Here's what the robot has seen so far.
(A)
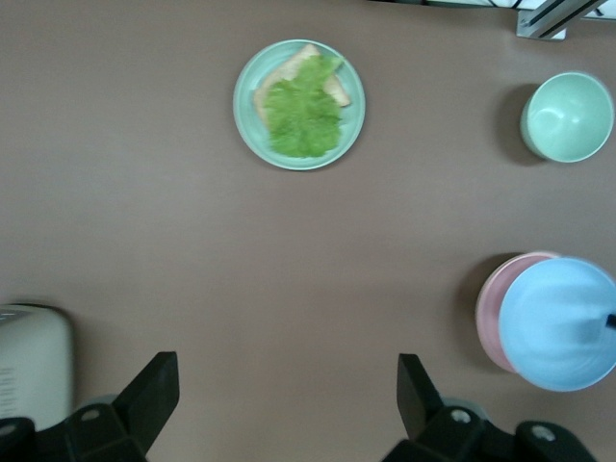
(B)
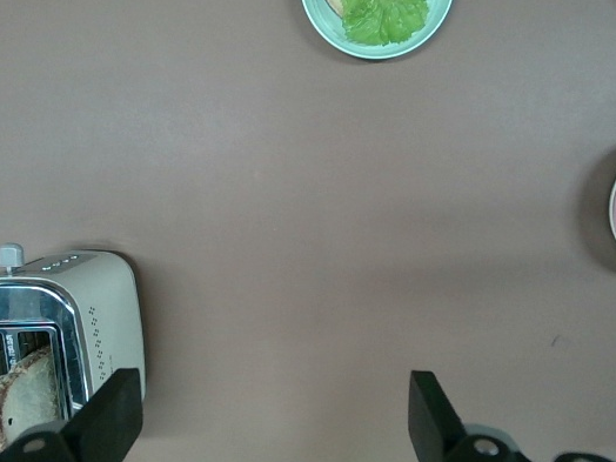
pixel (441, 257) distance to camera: 647 millimeters
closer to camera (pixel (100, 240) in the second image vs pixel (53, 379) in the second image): pixel (53, 379) in the second image
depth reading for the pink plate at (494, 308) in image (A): 556 millimeters
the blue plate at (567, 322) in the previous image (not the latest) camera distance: 519 millimeters
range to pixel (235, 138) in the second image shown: 625 millimeters
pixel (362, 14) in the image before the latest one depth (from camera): 593 millimeters
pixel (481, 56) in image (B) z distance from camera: 608 millimeters
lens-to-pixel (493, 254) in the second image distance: 646 millimeters
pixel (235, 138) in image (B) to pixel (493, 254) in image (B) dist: 396 millimeters
